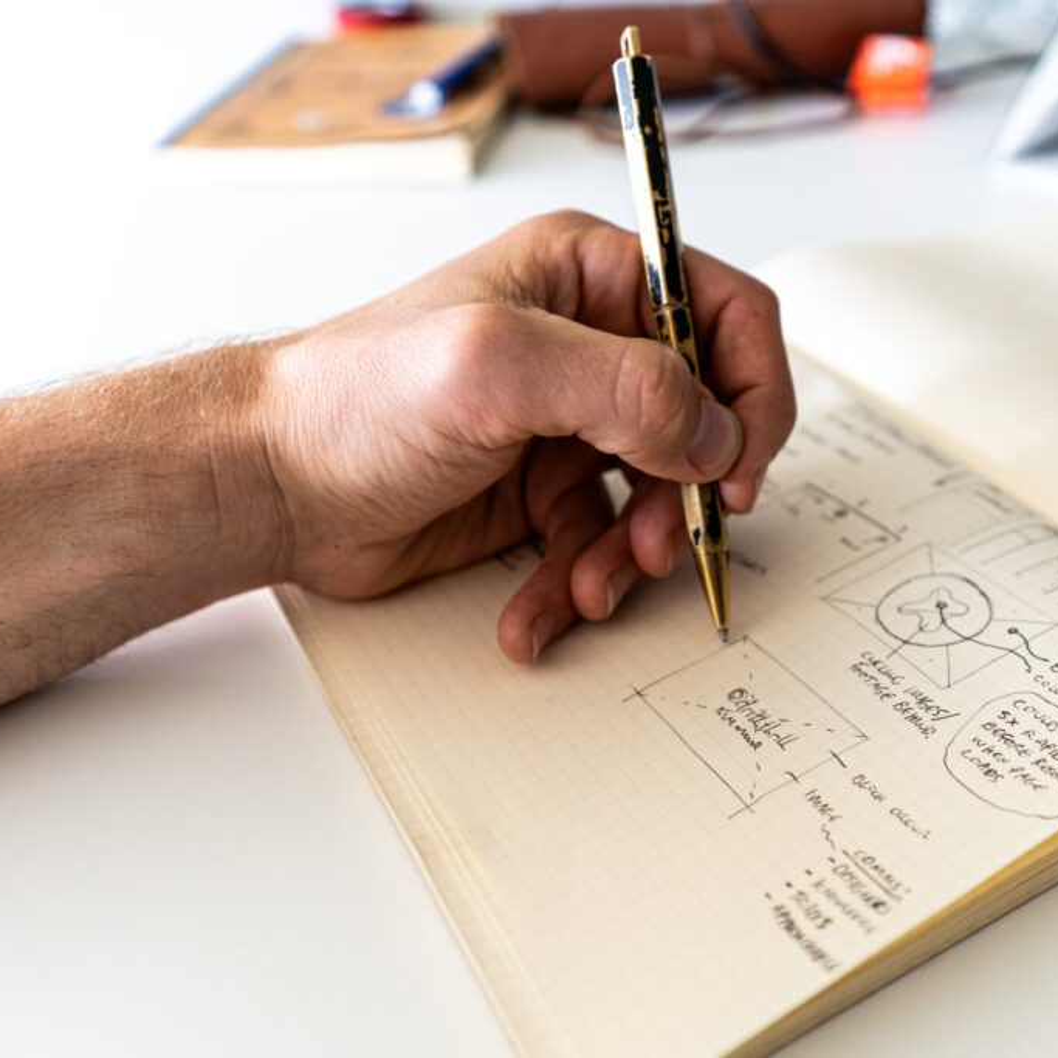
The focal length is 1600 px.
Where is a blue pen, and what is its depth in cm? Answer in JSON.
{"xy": [445, 82], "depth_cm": 65.2}
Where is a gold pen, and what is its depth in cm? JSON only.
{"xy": [673, 296], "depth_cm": 37.8}
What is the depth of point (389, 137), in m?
0.618
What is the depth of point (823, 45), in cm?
69.6
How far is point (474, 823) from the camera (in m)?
0.326
